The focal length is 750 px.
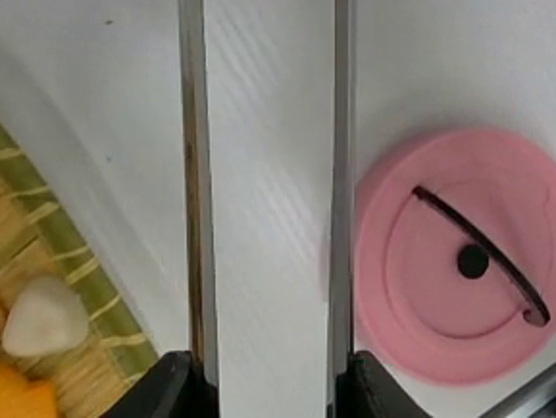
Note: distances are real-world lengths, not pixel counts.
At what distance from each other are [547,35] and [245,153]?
0.160m

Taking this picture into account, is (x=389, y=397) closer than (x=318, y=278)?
Yes

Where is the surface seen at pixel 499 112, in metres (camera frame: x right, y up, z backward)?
(0.106, 0.045, -0.366)

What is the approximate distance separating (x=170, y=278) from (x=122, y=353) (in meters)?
0.045

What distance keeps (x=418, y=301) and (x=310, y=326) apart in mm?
51

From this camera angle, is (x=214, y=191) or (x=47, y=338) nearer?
(x=47, y=338)

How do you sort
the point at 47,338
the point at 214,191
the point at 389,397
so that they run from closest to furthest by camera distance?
the point at 389,397 < the point at 47,338 < the point at 214,191

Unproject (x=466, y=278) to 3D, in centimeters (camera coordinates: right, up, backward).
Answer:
(8.8, -3.3, -35.2)

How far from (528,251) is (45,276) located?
8.77 inches

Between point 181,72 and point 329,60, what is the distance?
6.7 centimetres

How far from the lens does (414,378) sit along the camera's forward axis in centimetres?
34.9

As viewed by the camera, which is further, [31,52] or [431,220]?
[431,220]

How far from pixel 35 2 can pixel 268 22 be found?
9.5 centimetres

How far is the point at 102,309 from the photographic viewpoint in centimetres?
28.6

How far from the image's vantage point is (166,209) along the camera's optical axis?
321mm

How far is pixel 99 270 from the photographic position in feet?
0.925

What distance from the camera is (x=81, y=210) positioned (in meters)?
0.311

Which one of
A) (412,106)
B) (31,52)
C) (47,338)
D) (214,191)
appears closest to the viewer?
(47,338)

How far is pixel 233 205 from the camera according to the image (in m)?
0.330

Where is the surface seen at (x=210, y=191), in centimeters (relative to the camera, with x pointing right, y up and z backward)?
(-2.9, 0.7, -32.6)

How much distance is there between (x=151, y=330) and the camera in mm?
324

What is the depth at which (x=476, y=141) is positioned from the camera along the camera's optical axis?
0.347 metres

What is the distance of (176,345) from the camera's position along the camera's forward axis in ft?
1.078
